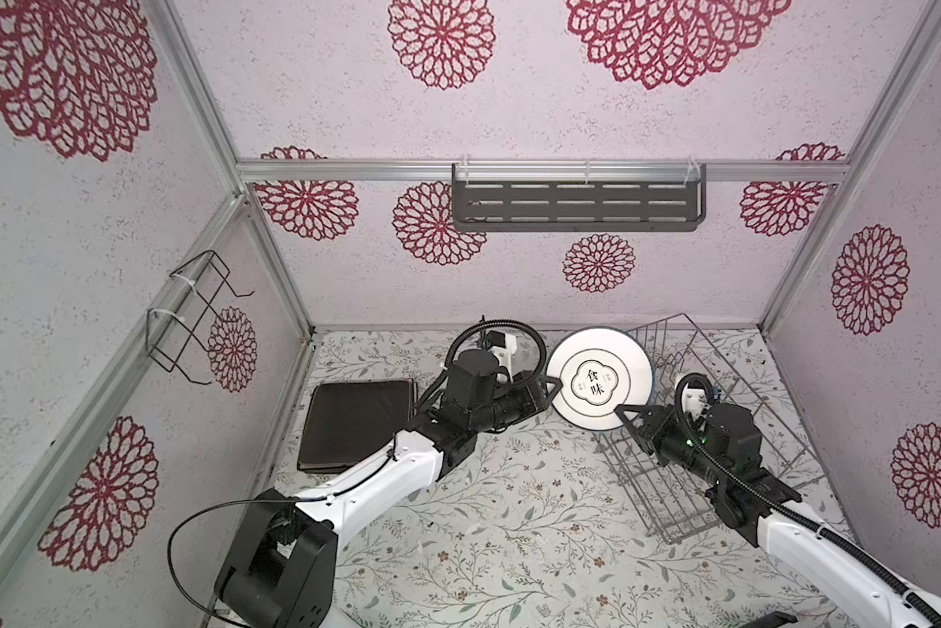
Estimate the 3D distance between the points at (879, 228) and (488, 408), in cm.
81.3
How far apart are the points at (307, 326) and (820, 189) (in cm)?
121.4
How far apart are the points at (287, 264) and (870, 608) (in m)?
1.18
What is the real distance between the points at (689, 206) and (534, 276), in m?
0.38
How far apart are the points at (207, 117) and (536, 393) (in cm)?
74.4
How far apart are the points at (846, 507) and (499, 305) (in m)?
0.88
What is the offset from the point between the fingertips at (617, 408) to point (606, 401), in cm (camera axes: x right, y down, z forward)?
-1.8, -1.2, 0.4
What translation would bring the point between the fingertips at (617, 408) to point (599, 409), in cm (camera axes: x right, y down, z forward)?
-2.9, 0.1, 0.5
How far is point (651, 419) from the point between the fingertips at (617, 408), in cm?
7.3
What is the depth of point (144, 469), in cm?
73.8
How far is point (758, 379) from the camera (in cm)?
114.3
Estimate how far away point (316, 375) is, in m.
1.14
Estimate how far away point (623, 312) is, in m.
1.27
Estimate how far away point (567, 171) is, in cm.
93.6
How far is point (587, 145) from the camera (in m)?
0.93
